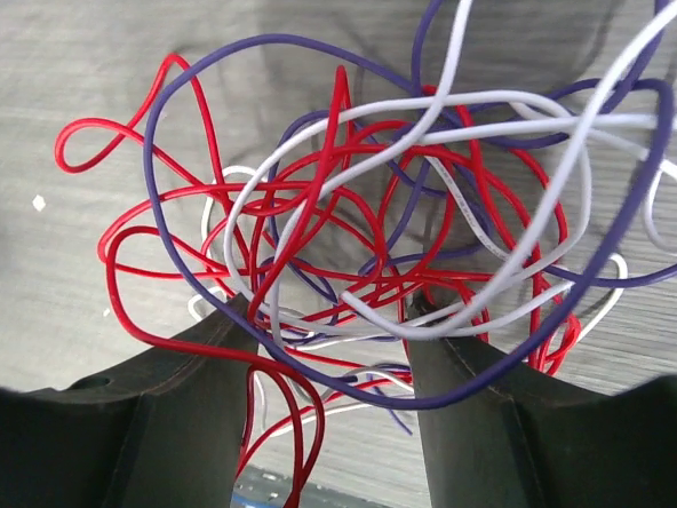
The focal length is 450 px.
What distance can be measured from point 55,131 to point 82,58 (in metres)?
0.033

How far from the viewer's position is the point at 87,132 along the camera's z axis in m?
0.142

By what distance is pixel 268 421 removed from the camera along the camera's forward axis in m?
0.236

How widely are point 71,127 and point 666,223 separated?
0.539 ft

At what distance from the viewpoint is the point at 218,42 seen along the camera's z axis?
110 millimetres

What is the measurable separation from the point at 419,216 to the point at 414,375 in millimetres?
48

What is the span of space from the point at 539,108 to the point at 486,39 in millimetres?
18

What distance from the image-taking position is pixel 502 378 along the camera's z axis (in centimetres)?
8.1

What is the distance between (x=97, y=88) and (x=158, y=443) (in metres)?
0.108

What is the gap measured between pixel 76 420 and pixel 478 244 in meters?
0.105

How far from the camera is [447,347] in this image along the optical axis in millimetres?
98

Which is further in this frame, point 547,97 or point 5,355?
point 5,355

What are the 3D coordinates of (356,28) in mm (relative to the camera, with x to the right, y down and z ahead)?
(4, -50, 99)

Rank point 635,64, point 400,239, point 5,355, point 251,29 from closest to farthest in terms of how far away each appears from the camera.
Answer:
1. point 635,64
2. point 251,29
3. point 400,239
4. point 5,355

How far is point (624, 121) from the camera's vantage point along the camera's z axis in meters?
0.089

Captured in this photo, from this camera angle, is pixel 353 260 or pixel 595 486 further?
pixel 353 260

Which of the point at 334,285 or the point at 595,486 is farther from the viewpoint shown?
the point at 334,285

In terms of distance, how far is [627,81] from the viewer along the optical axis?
8.8 centimetres

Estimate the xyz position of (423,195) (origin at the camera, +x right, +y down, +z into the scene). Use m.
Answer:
(0.023, -0.016, 0.122)

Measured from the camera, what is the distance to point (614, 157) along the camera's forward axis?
10.0 centimetres

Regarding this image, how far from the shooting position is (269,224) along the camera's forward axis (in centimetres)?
13.9

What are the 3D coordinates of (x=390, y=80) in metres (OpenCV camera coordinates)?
(0.012, -0.040, 0.102)

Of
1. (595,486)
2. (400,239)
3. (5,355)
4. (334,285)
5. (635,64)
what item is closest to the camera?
(595,486)
